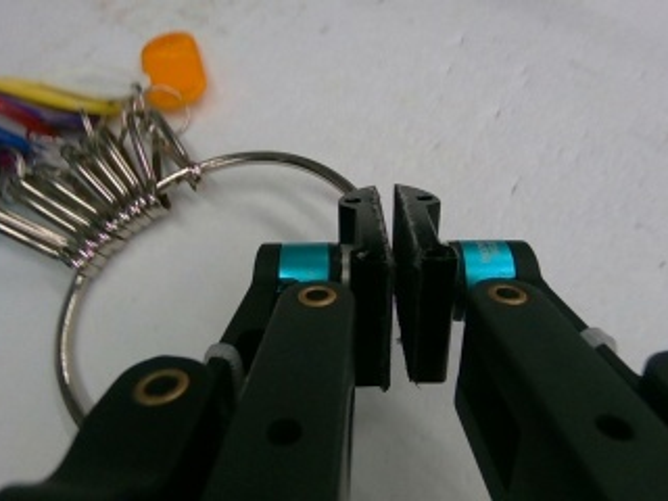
**Question:** From where the camera stands, is the spot at pixel [261, 115] or the spot at pixel [428, 372] closer?
**Answer:** the spot at pixel [428, 372]

**Question:** How far from the camera would you say the spot at pixel [142, 30] is, in mm? A rough figure will do.
**Answer:** approximately 190 mm

**Question:** Which lies at a shorter distance from the camera: the spot at pixel [462, 226] or the spot at pixel [30, 406]?
**Answer:** the spot at pixel [30, 406]

**Question:** What is the direct line distance between the spot at pixel [343, 138] and the spot at pixel [428, 372], in mm? A rough figure will do.
**Answer:** approximately 92 mm

**Question:** how far away is the spot at pixel [343, 138] from the camera in this shot
[mm] A rough figure will do.
**Answer:** approximately 155 mm

